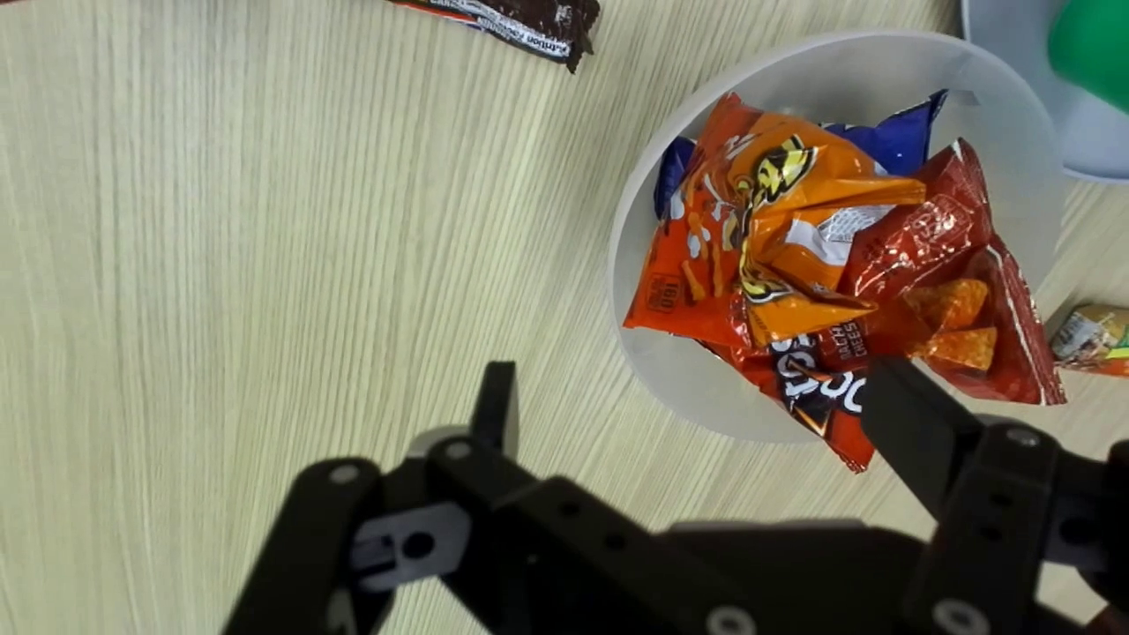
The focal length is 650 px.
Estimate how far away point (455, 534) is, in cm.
11.6
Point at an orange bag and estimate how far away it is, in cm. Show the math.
Position in the image: (781, 190)
Edges: (731, 345), (826, 132)
Span in the image = √((826 - 731)² + (345 - 132)²) = 233 px
True span ≈ 9.1 cm
Distance from the camera = focal length · true span / span in the image = 650 · 9.1 / 233 = 25.4 cm
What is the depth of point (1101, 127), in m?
0.343
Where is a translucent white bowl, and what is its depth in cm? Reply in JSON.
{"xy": [844, 78], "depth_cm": 29.4}
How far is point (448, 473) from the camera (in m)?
0.109
